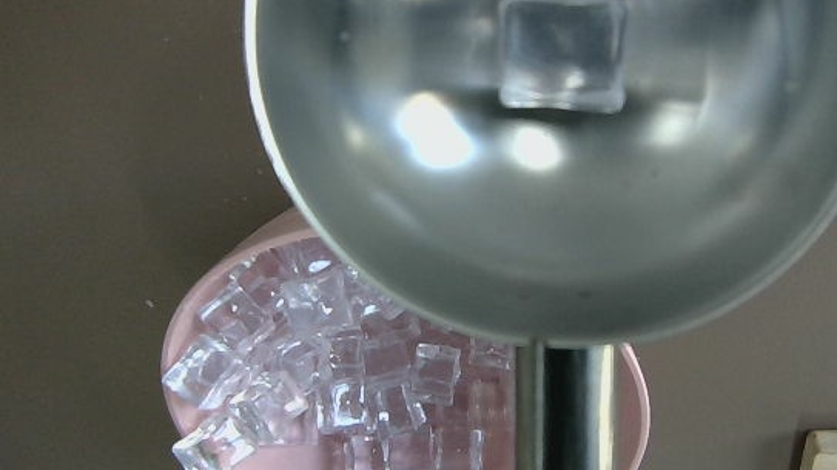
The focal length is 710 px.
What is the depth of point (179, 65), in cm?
31.7
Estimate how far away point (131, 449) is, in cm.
46.6
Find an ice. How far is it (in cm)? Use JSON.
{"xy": [560, 42], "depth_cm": 12.4}
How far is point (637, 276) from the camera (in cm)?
11.6
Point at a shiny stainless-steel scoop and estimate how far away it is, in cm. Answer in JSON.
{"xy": [552, 230], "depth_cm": 11.9}
